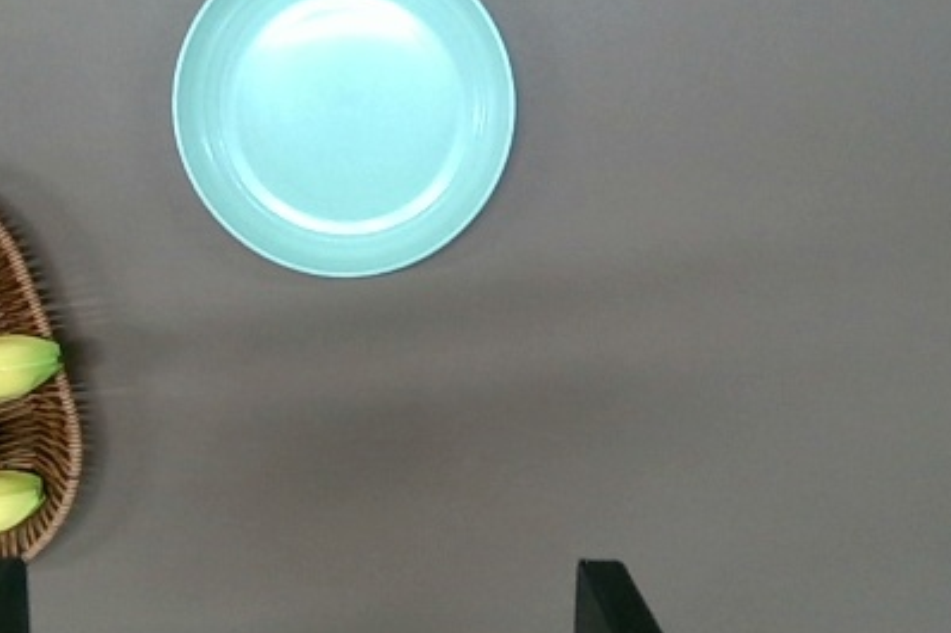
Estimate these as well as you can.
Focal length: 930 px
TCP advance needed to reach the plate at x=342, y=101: 15.7 inches
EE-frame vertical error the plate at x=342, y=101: 4.1 inches up
